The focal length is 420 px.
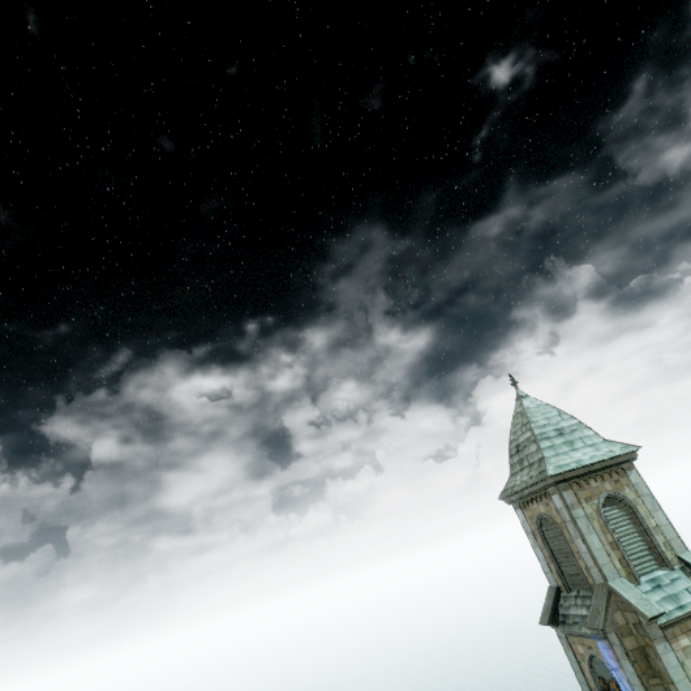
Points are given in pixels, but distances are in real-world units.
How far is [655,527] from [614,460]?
10.9 feet

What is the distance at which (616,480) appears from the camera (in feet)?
72.8

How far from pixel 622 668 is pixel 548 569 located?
17.4ft

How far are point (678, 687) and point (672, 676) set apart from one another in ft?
1.23

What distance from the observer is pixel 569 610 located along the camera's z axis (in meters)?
21.9

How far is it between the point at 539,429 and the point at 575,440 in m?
1.91

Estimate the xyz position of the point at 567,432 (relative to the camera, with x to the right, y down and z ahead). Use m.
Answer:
(12.62, 5.08, 24.06)

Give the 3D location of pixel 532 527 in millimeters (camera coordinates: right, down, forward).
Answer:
(10716, 10534, 24382)

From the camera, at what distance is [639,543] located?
68.2ft

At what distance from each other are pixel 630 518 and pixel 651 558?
1786 millimetres

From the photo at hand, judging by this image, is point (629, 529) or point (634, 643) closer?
point (634, 643)

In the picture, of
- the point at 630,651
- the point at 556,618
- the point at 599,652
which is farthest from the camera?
the point at 556,618

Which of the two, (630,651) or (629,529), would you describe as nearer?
(630,651)

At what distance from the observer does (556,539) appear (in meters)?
22.7

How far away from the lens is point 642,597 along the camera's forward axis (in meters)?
18.6

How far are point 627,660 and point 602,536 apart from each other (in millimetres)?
4722

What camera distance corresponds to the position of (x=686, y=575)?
65.3 ft

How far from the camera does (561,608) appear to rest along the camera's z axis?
22.5 m

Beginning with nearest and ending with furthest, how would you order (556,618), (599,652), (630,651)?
(630,651)
(599,652)
(556,618)

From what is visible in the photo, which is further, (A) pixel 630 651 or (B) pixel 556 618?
(B) pixel 556 618

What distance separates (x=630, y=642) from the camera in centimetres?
1862

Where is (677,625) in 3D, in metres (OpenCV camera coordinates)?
(14.00, 11.89, 18.30)

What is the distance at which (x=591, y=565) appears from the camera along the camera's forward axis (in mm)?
20387
